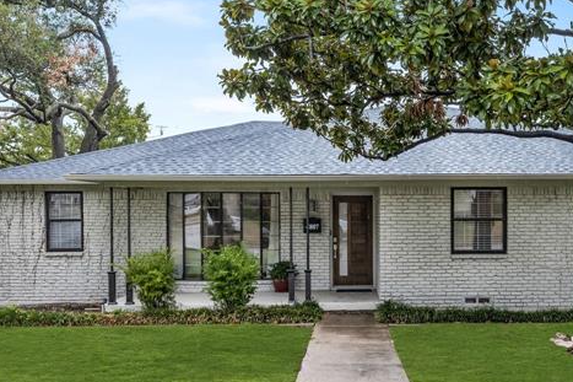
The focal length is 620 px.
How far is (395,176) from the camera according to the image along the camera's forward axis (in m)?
11.7

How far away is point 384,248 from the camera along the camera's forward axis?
39.8 ft

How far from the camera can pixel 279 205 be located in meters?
13.5

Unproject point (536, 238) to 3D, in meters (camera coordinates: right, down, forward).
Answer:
(5.00, 0.97, 12.07)

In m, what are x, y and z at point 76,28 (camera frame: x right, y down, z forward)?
(-8.71, -6.70, 26.43)

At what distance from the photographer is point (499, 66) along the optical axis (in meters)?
6.64

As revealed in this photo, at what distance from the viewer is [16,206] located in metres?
13.6

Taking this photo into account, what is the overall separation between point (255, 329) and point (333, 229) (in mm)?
3819

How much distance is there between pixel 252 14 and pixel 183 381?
16.1 feet

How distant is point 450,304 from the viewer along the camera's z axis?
12034 mm

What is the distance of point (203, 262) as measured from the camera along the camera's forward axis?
1329cm

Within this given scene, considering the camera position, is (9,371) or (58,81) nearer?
(9,371)

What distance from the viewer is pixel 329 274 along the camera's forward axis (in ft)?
44.4

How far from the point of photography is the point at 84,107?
26.6 meters

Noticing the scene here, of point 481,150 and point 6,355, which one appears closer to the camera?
point 6,355

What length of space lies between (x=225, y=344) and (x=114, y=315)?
3360 mm

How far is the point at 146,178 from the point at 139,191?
1459 millimetres

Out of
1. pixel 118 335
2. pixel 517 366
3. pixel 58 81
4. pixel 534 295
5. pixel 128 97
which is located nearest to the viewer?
pixel 517 366

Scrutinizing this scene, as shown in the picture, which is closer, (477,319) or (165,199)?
(477,319)

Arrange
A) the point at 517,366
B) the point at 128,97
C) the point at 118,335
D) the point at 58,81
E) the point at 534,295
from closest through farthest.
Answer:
the point at 517,366, the point at 118,335, the point at 534,295, the point at 58,81, the point at 128,97

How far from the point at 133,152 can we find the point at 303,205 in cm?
444

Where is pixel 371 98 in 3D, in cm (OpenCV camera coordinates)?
(122, -131, 886)

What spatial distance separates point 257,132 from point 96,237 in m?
4.99
